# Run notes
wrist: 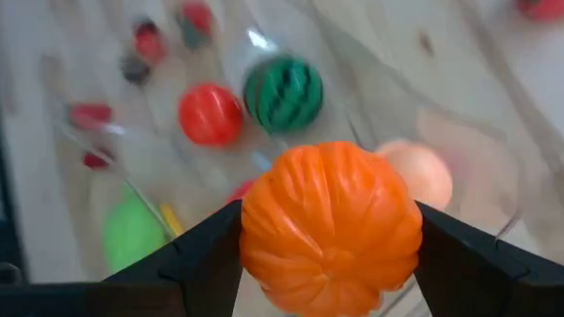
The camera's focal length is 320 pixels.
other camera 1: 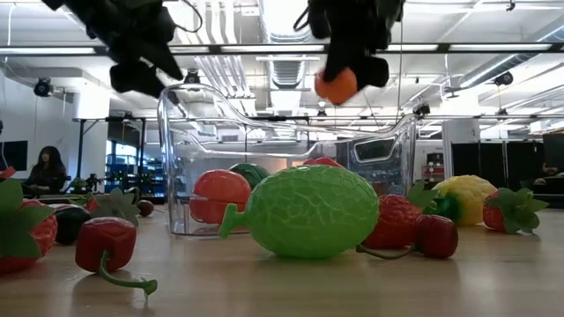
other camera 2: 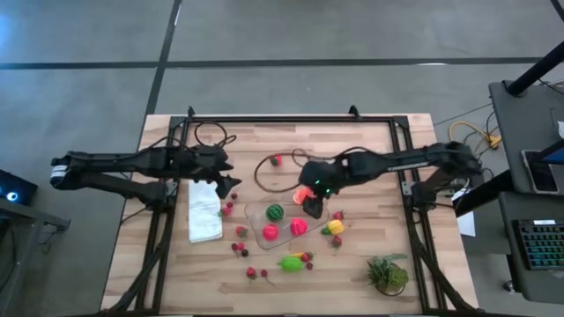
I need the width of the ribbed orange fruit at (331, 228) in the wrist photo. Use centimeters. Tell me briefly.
Best guess: 4.8 cm.
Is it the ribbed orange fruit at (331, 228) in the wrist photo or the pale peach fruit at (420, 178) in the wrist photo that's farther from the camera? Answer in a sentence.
It's the pale peach fruit.
